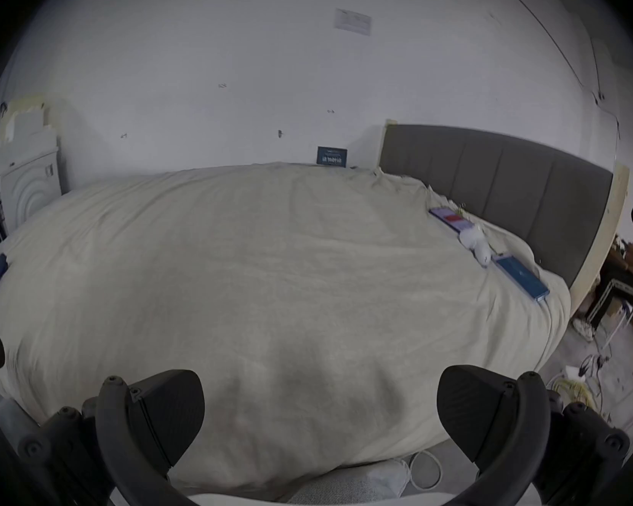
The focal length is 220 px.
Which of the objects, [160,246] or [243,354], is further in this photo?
[160,246]

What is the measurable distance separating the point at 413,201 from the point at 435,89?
1.132 m

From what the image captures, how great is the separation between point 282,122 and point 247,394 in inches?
48.68

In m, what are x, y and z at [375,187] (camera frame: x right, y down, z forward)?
(0.205, -0.229, 0.717)

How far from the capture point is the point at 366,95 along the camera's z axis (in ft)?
3.392

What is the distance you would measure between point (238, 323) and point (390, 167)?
107.7cm

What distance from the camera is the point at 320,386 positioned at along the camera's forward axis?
159 millimetres

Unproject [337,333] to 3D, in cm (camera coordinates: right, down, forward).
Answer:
(2.1, 8.2, 20.9)

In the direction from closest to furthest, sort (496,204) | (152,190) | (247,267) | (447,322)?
(447,322) → (247,267) → (496,204) → (152,190)

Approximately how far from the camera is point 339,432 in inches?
5.13

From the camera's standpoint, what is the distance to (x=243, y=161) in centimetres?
111.4

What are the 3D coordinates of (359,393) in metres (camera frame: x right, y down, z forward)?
(0.036, 0.118, 0.156)

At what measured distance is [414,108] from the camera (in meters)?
1.098

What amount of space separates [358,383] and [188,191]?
646mm

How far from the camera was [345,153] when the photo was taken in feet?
3.945

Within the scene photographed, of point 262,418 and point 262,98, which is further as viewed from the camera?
point 262,98

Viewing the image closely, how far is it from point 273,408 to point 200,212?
0.423 metres

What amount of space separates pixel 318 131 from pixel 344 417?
127.2 cm

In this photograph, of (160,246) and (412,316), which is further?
(160,246)

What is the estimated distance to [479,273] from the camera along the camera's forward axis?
322 mm

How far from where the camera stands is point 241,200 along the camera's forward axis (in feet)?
1.672

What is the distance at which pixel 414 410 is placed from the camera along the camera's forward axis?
142mm

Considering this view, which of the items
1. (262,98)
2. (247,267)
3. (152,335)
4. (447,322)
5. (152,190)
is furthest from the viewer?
(262,98)
